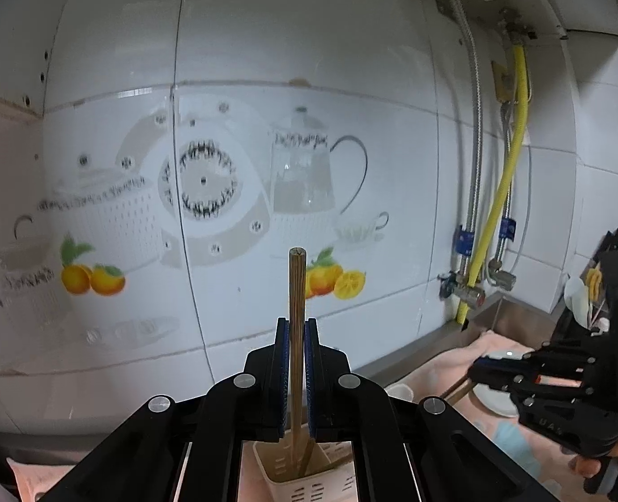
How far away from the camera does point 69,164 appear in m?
0.153

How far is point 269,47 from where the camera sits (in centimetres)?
20.5

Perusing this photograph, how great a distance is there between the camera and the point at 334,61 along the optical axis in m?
0.237

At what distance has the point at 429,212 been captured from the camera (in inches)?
14.16

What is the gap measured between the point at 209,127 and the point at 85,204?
4.89 inches

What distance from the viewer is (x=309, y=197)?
267 mm

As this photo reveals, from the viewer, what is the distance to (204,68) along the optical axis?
0.186 meters

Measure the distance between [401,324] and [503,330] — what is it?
389mm

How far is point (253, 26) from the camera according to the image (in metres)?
0.190

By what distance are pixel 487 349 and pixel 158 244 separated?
24.37 inches

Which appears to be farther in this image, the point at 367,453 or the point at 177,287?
the point at 177,287

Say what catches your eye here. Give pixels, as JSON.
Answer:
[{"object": "upright chopstick", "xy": [296, 308]}]

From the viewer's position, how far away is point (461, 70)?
1.084 feet

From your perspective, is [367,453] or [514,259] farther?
[514,259]

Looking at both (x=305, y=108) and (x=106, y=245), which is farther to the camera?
(x=305, y=108)

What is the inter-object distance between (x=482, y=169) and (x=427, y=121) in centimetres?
17.1

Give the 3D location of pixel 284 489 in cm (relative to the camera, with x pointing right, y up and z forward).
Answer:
(-2.0, -22.5, 18.8)

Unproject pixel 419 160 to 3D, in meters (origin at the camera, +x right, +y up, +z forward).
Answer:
(0.145, 0.118, 0.326)
